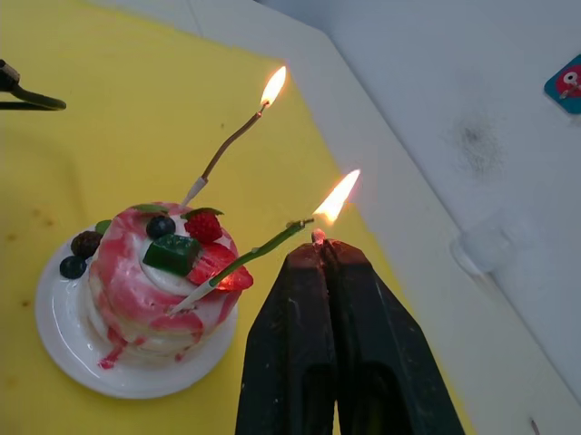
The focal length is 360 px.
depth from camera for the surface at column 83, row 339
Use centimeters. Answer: 18.8 centimeters.
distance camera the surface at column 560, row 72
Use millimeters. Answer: 537 millimeters.
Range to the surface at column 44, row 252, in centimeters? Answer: 22.1 centimeters.
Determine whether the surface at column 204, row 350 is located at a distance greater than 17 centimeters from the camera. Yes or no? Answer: Yes.
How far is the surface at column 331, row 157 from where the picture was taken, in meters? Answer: 0.498 meters.
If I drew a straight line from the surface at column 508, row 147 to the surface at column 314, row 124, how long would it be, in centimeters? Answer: 33.5 centimeters.
